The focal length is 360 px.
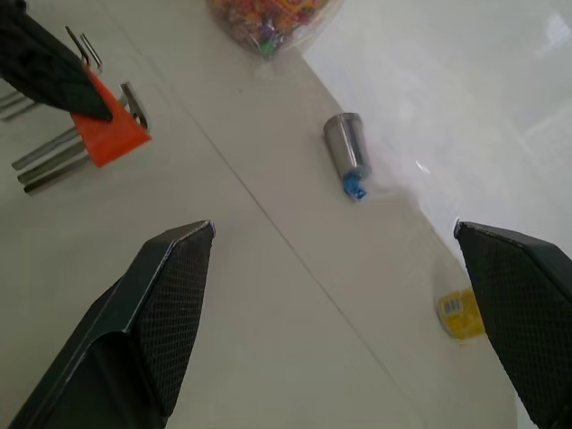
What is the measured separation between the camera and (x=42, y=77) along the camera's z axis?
0.552 feet

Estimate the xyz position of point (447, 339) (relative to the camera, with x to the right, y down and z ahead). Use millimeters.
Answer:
(233, 181, 515)

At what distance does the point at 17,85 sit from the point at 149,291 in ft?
0.545

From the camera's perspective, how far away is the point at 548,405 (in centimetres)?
6.8

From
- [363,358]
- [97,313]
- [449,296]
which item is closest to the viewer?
[97,313]

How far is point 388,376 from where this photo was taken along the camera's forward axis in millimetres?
388

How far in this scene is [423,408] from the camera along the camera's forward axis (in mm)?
400

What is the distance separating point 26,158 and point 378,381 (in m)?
0.371

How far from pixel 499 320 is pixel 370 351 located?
336mm

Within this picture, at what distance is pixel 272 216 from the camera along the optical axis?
0.393m

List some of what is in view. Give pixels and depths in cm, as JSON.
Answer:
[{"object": "holder", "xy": [111, 133], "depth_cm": 19.1}]

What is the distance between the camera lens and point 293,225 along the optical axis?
41.2 cm

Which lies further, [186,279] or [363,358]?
[363,358]

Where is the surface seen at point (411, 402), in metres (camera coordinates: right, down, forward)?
(0.139, 0.208, 0.392)

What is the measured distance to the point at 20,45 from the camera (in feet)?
0.515

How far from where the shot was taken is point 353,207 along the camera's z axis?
1.728 ft

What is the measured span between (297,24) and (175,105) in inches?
9.88

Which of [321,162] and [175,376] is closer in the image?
[175,376]
